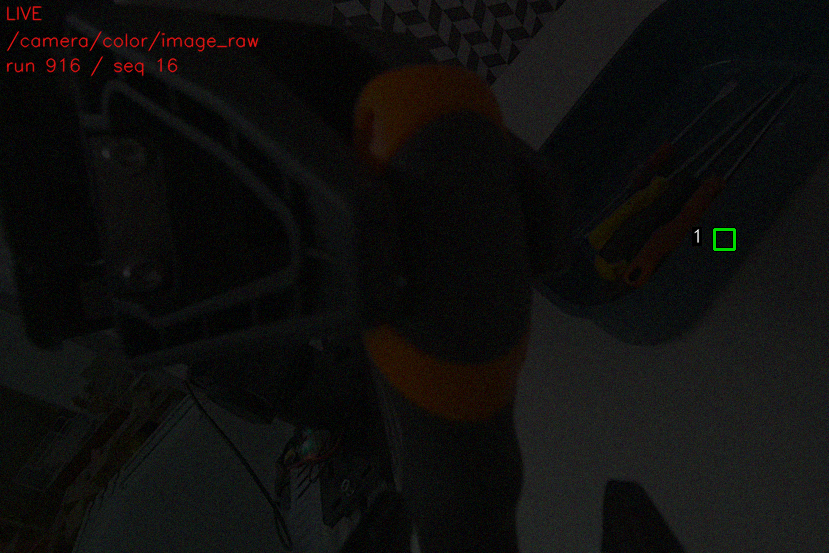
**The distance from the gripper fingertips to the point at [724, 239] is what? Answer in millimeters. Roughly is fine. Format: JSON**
{"result_mm": 213}

